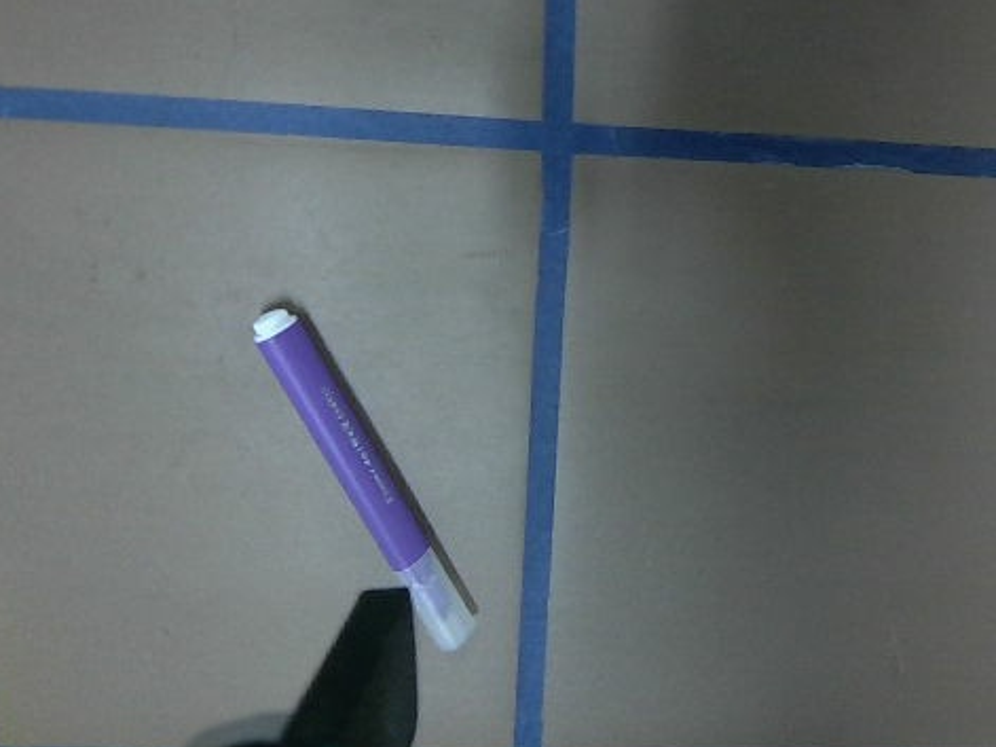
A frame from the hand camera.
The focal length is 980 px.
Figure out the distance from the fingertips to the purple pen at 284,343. 8.0 inches
